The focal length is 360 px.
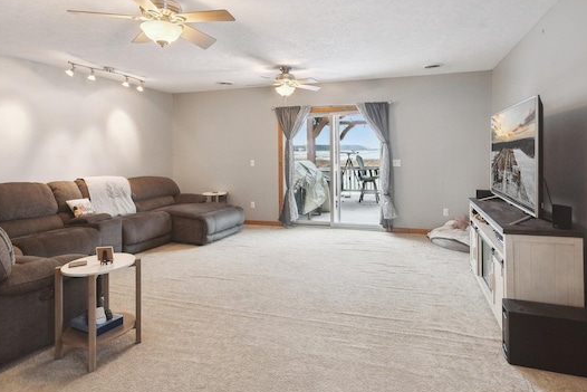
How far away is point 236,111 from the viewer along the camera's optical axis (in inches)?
274

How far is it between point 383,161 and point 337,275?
2.80 metres

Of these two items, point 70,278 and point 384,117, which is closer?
point 70,278

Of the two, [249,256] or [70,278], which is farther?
[249,256]

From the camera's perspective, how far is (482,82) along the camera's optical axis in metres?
5.49

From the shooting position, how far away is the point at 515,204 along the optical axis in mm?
2937

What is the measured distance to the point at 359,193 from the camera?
29.4 ft

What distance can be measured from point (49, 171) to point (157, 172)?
2.06 meters

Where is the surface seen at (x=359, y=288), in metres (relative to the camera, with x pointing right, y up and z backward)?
(0.64, -0.90, -3.41)

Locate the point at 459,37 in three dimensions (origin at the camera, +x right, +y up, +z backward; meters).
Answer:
(1.81, 1.72, -3.90)

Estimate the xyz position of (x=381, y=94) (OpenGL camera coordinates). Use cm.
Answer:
(148, 170, -604)

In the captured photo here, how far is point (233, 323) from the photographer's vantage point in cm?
272

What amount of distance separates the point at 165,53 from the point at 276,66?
147cm

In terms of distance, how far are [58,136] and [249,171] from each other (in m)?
3.03

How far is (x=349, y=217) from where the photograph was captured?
7230 mm

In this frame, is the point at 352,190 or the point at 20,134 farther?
the point at 352,190

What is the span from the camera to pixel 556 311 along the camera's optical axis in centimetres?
205

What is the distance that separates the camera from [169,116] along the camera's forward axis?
7324 millimetres

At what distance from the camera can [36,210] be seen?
173 inches

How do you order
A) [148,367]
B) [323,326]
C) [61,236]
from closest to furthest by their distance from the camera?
[148,367], [323,326], [61,236]

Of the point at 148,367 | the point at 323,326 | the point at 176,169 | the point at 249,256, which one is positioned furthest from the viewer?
the point at 176,169

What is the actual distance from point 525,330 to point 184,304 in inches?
99.9

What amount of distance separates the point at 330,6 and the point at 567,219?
244 centimetres
